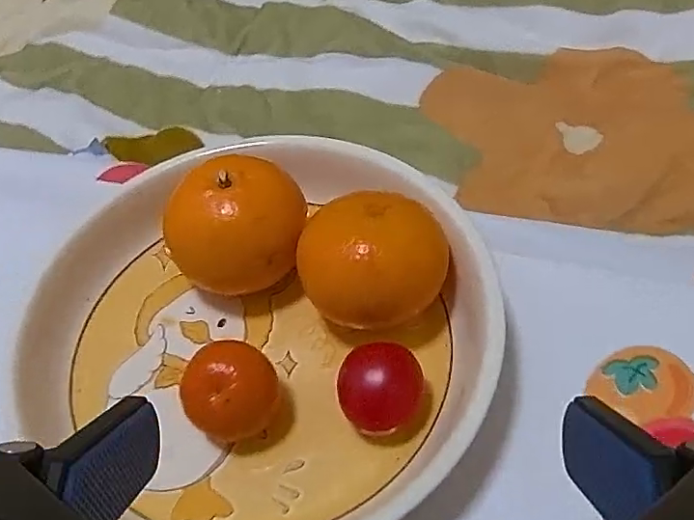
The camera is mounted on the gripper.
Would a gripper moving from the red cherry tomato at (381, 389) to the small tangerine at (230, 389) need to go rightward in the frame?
No
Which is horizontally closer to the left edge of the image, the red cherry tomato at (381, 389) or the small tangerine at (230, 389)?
The small tangerine
